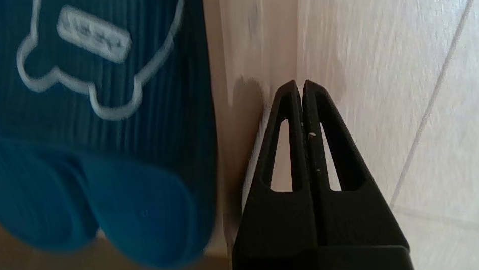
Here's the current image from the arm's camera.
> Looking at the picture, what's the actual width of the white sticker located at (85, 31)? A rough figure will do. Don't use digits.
seventeen millimetres
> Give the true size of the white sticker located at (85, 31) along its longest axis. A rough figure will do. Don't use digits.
thirty-six millimetres
